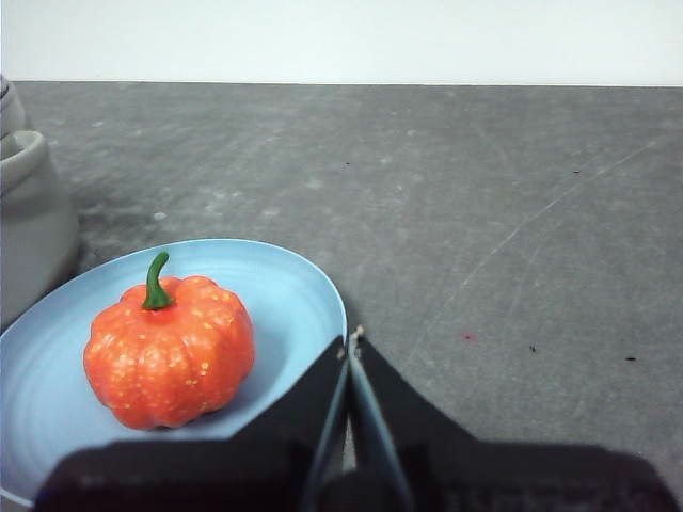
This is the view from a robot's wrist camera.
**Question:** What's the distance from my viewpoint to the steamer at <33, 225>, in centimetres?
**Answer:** 29.0 cm

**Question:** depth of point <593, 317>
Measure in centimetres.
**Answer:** 30.1 cm

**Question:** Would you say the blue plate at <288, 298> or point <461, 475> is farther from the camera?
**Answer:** the blue plate at <288, 298>

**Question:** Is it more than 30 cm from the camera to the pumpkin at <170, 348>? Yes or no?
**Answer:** no

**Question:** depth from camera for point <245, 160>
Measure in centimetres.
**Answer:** 52.9 cm

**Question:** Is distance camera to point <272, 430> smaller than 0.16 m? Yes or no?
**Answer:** yes

